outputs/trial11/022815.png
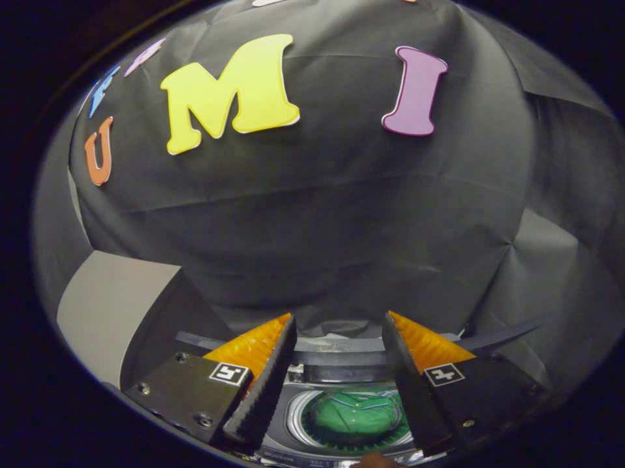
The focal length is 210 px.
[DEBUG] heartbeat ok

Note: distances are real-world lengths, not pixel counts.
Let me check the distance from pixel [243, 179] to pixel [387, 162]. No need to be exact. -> 311 mm
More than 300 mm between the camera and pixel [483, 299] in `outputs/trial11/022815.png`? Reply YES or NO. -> YES
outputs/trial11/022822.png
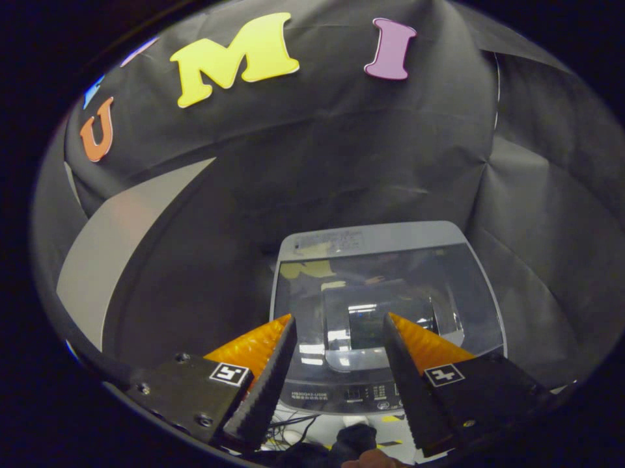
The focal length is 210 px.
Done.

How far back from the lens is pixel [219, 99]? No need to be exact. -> 384 mm
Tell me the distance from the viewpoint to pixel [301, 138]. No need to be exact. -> 511 mm
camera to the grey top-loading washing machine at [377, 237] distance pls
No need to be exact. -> 354 mm
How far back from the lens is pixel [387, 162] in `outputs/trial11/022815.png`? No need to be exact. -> 387 mm
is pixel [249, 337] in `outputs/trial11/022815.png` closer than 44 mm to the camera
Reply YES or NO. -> NO
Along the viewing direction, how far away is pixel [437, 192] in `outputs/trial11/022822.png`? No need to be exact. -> 586 mm
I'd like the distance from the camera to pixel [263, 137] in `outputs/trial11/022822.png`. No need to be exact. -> 498 mm
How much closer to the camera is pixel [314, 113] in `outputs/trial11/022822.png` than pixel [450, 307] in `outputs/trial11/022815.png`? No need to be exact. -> 79 mm
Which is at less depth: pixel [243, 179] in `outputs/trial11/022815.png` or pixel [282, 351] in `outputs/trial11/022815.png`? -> pixel [282, 351] in `outputs/trial11/022815.png`
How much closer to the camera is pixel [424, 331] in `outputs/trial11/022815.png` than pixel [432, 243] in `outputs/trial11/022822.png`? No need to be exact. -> 211 mm
